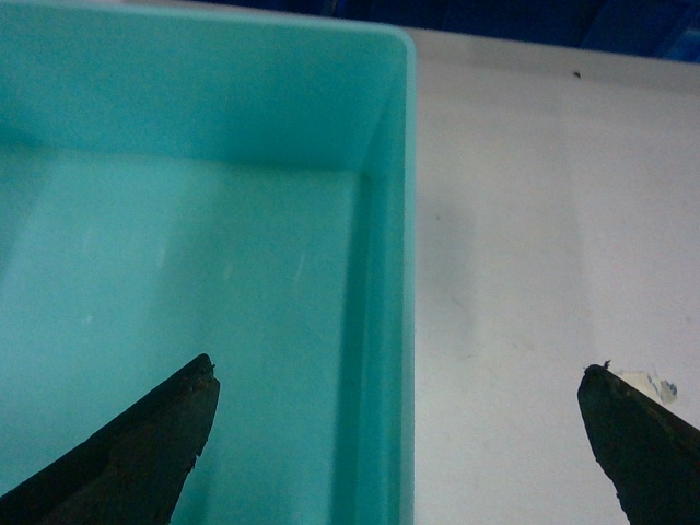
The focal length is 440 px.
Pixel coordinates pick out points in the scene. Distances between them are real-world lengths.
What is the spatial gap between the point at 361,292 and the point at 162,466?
17.7 centimetres

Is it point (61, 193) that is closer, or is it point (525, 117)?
point (61, 193)

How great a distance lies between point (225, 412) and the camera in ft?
0.721

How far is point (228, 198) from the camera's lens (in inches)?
10.62

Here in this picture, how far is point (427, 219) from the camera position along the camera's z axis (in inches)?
10.95

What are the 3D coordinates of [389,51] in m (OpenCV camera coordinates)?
(0.015, -0.102, 0.204)

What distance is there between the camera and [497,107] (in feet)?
1.059

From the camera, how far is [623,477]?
0.283 ft

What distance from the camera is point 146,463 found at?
7.5 cm

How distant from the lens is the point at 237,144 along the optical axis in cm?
26.6

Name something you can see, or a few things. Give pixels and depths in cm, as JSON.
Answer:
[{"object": "bin", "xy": [187, 252], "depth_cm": 25.5}]

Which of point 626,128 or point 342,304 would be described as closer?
point 342,304

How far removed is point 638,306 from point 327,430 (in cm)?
19.9

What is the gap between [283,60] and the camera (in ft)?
0.688

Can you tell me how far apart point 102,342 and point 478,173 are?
24.9cm

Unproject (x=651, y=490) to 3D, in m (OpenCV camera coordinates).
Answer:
(0.053, 0.040, 0.079)

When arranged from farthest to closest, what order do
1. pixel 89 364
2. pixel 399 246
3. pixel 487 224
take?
pixel 487 224 → pixel 89 364 → pixel 399 246

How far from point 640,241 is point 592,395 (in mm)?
233
